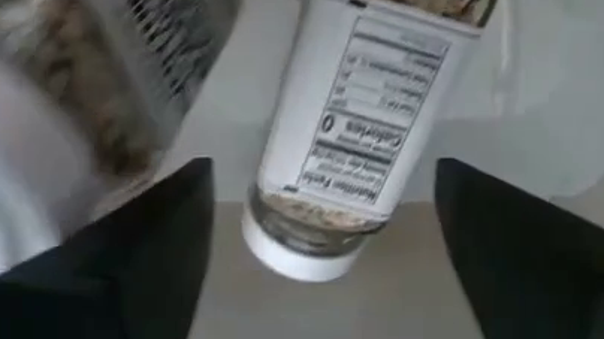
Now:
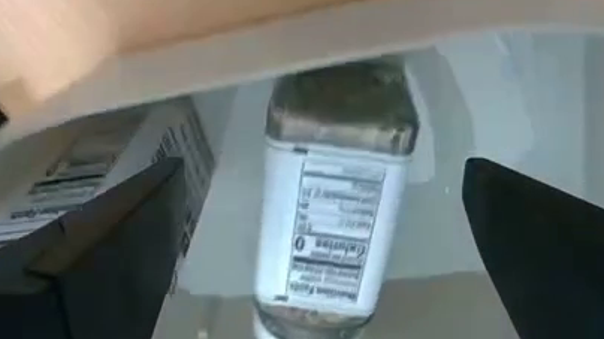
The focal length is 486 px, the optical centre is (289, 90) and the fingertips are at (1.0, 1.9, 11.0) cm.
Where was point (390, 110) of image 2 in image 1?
out of view
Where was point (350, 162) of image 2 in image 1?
[412, 27]
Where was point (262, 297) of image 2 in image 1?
[266, 185]
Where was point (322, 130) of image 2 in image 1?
out of view
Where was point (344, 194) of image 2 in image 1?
[394, 68]
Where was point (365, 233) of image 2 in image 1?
[406, 120]
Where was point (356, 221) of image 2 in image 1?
[400, 103]
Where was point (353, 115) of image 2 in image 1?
out of view
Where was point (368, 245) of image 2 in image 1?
[405, 136]
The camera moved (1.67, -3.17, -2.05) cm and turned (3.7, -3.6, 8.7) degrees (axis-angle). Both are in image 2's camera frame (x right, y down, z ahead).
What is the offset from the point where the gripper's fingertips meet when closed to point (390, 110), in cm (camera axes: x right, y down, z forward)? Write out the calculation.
Same point in image 1: out of view, so can't triangulate
Depth ≈ 13.2 cm
Right of the camera = (x - centre x) * depth / focal length = (390 - 289) * 13.2 / 486 = 2.7 cm
Down from the camera = (y - centre y) * depth / focal length = (110 - 90) * 13.2 / 486 = 0.5 cm
Offset = (right, down, depth) - fingertips = (2.7, 0.5, 13.2) - (1.0, 1.9, 11.0) = (1.7, -1.4, 2.2) cm
Would closing now pinch that exact spot? no
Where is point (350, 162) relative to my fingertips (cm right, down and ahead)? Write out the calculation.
Same point in image 1: (412, 27)
Lens distortion: small
Without the rotation = (412, 27) rotated by (-3.7, 3.6, -8.7) degrees = (435, 37)
Disparity in y = 37 - 162 = -125 px
Pixels from centre = 37 - 90 = -53 px
Depth = (focal length * move down - pixels from centre * move ahead) / disparity = (486 * (-3.17) - (-53) * (-2.05)) / (-125) = (-1540.62 - 108.65) / (-125) = -1649.27 / (-125) = 13.2 cm
Right of the camera = (x - centre x) * depth / focal length = (350 - 289) * 13.2 / 486 = 1.7 cm
Down from the camera = (y - centre y) * depth / focal length = (162 - 90) * 13.2 / 486 = 2.0 cm
Offset = (right, down, depth) - fingertips = (1.7, 2.0, 13.2) - (1.0, 1.9, 11.0) = (0.7, 0.1, 2.2) cm
Would closing now pinch that exact spot? no
